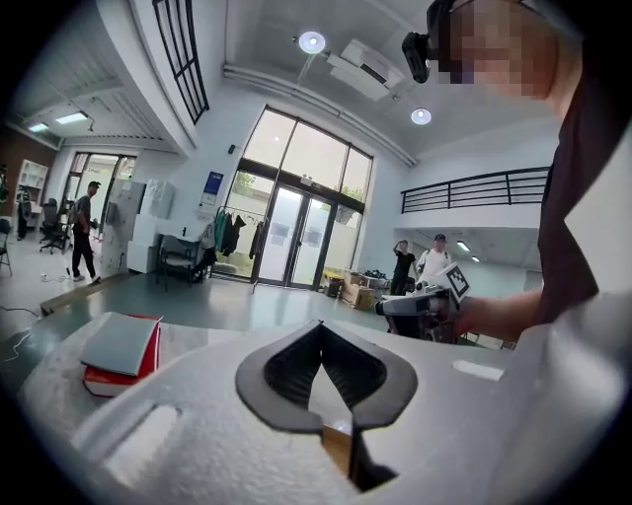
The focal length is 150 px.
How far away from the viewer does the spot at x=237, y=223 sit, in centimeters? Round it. 269
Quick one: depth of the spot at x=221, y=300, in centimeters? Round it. 201
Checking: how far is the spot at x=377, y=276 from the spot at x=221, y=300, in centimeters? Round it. 355
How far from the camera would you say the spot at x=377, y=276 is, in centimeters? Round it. 377
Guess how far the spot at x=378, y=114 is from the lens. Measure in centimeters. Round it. 354
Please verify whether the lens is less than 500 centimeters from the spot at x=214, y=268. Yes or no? Yes.
